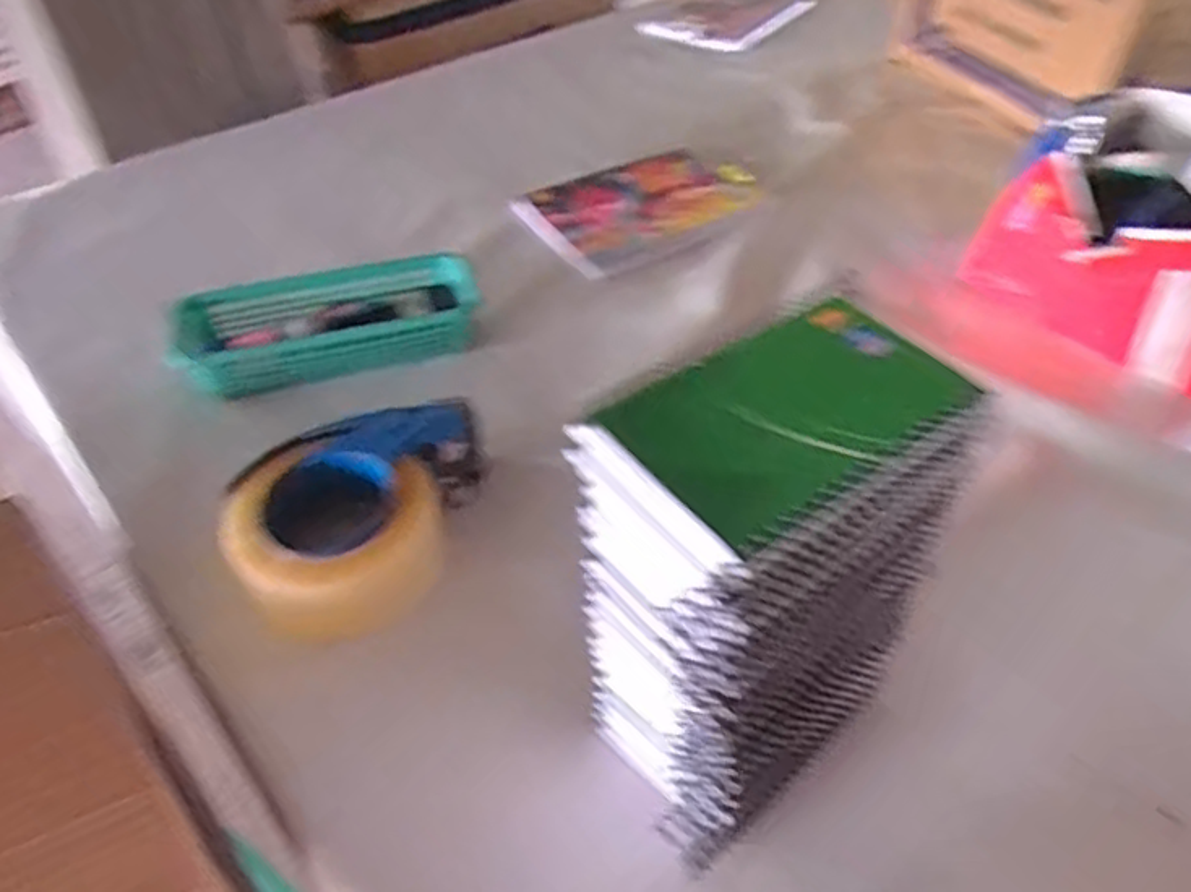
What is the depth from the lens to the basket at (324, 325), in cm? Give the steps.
Edge pixels: (168, 355), (479, 293)
True size parallel to the image plane ≈ 24.6 cm
Size in pixels = √((479 - 168)² + (355 - 293)²) = 317 px
Focal length ≈ 920 px
Distance from the camera = focal length × true size / size in pixels = 920 × 24.6 / 317 = 71.4 cm
